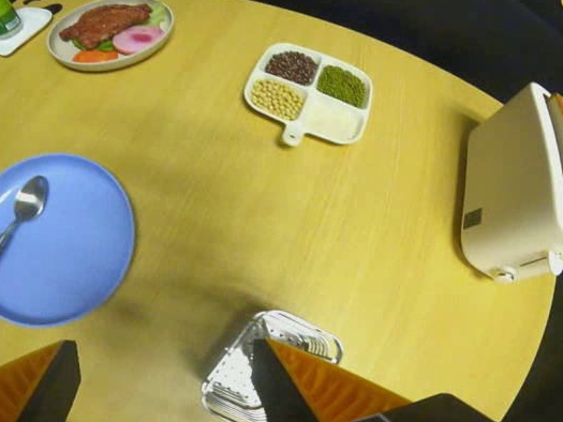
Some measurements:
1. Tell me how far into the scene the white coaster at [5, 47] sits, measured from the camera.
39.1 cm.
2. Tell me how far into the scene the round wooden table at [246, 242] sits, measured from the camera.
35.0 cm.
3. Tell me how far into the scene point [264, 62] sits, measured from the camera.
44.4 cm.
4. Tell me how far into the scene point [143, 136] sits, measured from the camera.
37.6 cm.
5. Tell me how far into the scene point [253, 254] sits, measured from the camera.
34.6 cm.
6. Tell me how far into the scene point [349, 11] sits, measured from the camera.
57.3 cm.
